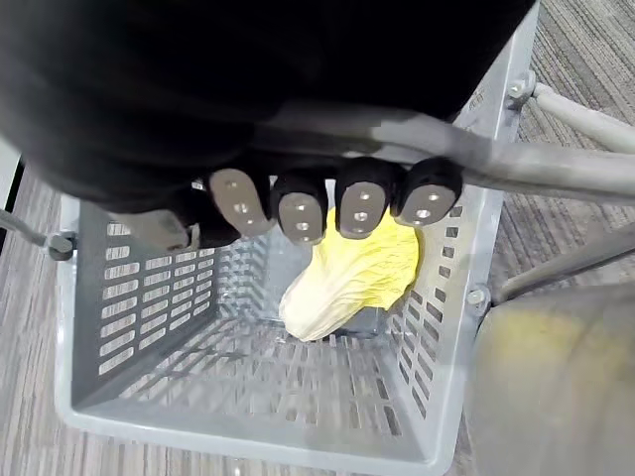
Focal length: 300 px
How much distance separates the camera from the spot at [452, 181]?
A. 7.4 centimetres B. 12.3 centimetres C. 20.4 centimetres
A
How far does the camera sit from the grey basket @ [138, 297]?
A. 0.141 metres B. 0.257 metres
B
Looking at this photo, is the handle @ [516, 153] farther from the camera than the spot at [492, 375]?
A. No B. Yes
A
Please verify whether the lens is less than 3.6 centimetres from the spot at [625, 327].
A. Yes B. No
B
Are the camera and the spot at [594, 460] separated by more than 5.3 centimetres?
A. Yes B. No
A
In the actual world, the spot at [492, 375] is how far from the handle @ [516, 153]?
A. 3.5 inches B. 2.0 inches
A
